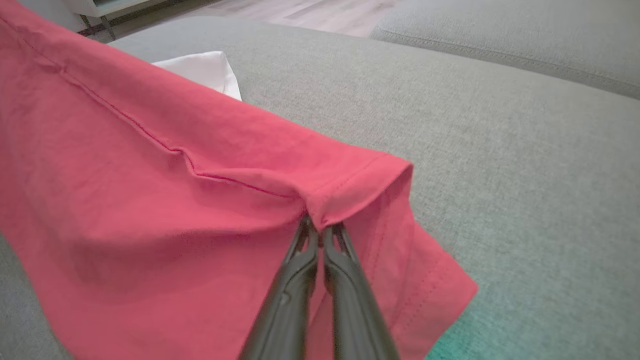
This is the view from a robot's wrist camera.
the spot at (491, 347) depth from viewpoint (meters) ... 0.099
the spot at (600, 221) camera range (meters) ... 0.131
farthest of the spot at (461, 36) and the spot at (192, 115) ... spot at (461, 36)
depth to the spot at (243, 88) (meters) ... 0.249
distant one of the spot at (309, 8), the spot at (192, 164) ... spot at (309, 8)
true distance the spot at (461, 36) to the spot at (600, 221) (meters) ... 0.407
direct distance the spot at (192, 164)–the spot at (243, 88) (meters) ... 0.137
